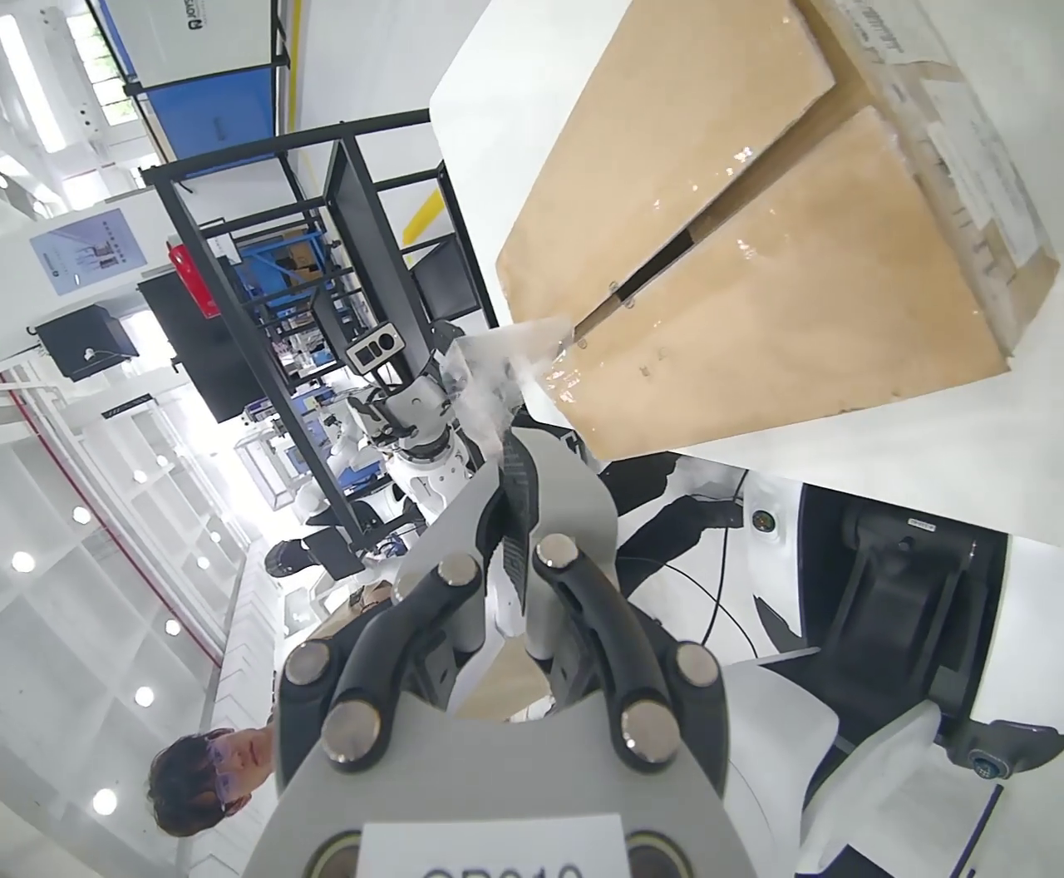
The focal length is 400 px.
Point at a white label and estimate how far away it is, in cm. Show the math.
Position in the image: (559, 845)
Opposite edges: (361, 846), (625, 846)
Size in pixels = 625 - 361 = 264 px
Real size ~ 3.2 cm
Depth = focal length * real size / size in pixels = 400 * 3.2 / 264 = 4.8 cm
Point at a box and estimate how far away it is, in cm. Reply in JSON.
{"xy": [854, 266], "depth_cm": 16.9}
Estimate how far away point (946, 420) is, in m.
0.29
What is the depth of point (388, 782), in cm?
5.3
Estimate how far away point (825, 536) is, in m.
0.77
